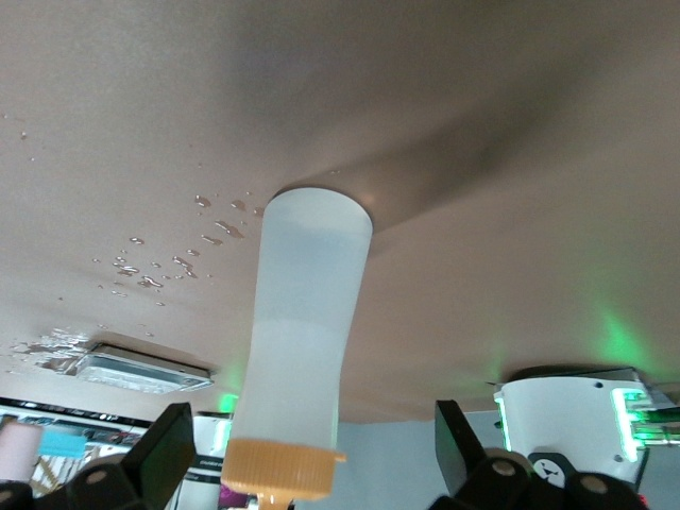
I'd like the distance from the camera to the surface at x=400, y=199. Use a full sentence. The picture puts the surface at x=400, y=199 at a depth of 24.7 centimetres.
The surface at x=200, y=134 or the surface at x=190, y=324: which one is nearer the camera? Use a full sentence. Between the surface at x=200, y=134 and the surface at x=190, y=324, the lens is nearest to the surface at x=200, y=134.
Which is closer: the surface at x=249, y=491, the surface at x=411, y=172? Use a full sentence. Out of the surface at x=249, y=491 and the surface at x=411, y=172, closest to the camera is the surface at x=249, y=491.
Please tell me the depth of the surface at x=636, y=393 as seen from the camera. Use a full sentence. Seen from the camera, the surface at x=636, y=393 lies at a depth of 48.6 centimetres.
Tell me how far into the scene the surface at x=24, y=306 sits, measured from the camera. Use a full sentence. The surface at x=24, y=306 sits 51.4 centimetres from the camera.
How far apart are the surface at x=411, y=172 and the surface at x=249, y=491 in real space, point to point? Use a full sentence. The straight-line distance between the surface at x=411, y=172 and the surface at x=249, y=491 is 17.5 centimetres.
